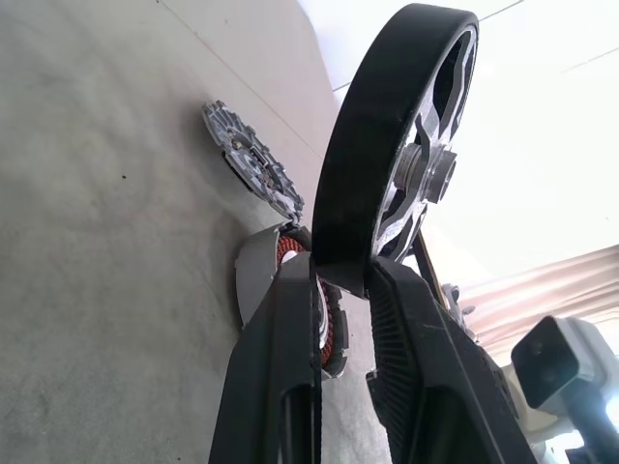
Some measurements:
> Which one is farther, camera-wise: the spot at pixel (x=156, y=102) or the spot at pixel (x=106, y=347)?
spot at pixel (x=156, y=102)
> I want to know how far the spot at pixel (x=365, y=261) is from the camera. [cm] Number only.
8.8
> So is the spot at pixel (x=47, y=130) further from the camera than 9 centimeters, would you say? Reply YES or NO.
YES
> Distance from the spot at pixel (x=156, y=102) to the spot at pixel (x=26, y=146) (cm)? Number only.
8.0
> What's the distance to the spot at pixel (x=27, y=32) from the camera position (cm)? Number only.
13.0
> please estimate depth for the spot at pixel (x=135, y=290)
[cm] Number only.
13.7
